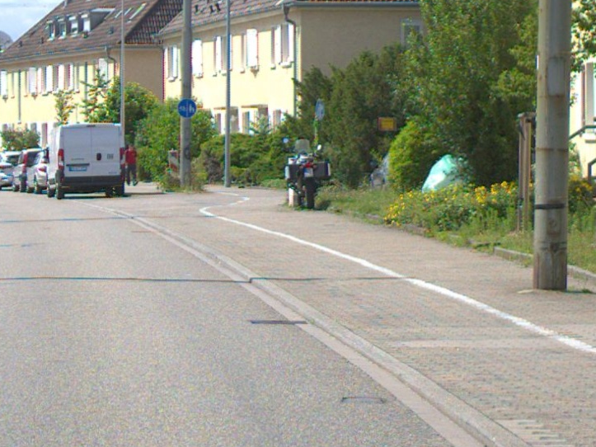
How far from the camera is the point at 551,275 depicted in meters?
29.8

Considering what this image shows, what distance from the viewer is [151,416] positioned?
1514 centimetres

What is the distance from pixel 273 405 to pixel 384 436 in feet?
5.23

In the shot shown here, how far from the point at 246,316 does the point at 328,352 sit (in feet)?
15.0

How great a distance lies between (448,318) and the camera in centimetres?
2357

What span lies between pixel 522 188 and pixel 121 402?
2914 centimetres

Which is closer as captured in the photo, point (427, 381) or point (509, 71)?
point (427, 381)

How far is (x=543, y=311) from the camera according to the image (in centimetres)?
2434

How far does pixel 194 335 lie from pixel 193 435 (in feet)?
23.7

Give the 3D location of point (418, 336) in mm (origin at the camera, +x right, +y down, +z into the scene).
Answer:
(907, 843, 21377)

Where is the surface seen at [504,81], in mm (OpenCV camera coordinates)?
(3309, -2265, 45421)

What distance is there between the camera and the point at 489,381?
17278 millimetres

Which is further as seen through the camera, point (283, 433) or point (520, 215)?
point (520, 215)

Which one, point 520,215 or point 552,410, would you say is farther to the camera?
point 520,215

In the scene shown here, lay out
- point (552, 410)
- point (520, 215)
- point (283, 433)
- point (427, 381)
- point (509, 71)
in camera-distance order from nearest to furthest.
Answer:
point (283, 433) → point (552, 410) → point (427, 381) → point (520, 215) → point (509, 71)

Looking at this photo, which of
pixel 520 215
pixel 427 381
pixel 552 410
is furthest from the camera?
pixel 520 215

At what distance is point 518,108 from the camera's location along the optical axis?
149 ft

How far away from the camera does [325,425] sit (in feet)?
48.5

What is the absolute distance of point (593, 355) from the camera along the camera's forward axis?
64.0ft

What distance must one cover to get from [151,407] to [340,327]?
7.14 m

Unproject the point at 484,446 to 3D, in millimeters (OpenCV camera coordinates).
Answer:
(914, 1090, 14003)

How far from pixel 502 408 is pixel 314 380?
2.15m

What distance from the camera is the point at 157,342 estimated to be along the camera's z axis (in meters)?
20.4
